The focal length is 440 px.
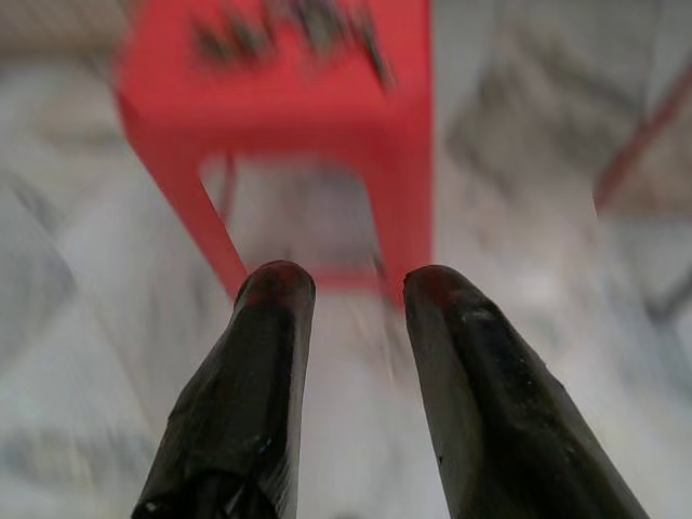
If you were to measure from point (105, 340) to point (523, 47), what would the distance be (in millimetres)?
981

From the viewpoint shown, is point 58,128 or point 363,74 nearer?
point 363,74

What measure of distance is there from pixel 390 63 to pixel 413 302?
29.0 cm

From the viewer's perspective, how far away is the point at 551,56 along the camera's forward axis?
88.1 cm

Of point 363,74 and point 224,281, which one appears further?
point 224,281

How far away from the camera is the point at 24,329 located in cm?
79.3

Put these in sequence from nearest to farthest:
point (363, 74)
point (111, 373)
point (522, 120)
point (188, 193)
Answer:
point (363, 74) < point (188, 193) < point (111, 373) < point (522, 120)

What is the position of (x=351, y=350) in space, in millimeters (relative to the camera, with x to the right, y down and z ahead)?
(9, 159, 703)

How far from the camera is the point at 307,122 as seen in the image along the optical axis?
330 mm

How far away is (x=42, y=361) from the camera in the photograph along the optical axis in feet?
2.508

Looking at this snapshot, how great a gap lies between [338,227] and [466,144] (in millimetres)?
298

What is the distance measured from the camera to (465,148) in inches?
33.29

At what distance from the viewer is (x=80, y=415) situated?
2.341 ft

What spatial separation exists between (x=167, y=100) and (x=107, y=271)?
1.883ft

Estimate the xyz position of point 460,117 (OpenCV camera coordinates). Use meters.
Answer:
(0.224, -0.265, 0.867)

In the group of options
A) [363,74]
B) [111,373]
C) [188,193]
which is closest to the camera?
[363,74]

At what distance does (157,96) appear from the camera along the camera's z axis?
354 millimetres

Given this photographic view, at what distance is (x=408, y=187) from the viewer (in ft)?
1.318

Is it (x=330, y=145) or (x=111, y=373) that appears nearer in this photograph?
(x=330, y=145)

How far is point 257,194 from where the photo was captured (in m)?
0.847

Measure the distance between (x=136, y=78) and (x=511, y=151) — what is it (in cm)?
67.7

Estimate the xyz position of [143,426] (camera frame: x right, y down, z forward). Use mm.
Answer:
(-322, 278, 692)

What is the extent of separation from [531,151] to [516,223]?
0.150 metres
